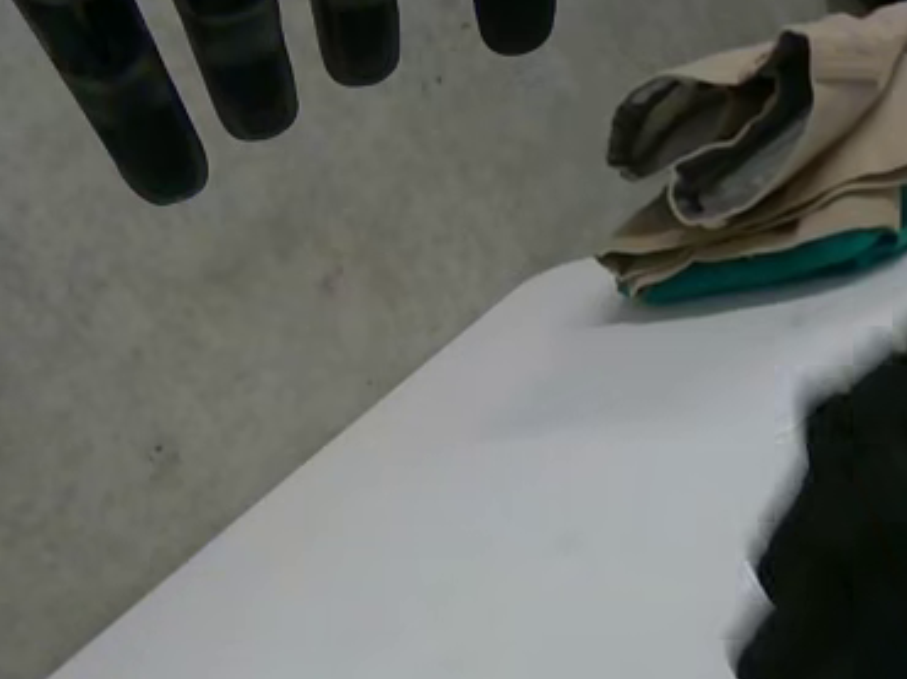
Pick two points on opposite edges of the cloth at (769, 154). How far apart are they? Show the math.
Real size ≈ 12.2 cm
Opposite edges: (755, 46), (783, 250)
Size in pixels = √((783 − 755)² + (250 − 46)²) = 206 px
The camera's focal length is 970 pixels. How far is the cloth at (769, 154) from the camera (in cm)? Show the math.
Depth = focal length × real size / size in pixels = 970 × 12.2 / 206 = 57.4 cm
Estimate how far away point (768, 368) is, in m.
0.53
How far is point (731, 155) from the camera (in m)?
0.58
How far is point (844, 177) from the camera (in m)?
0.56
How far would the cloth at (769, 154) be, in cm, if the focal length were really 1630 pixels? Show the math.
Depth = focal length × real size / size in pixels = 1630 × 12.2 / 206 = 96.5 cm
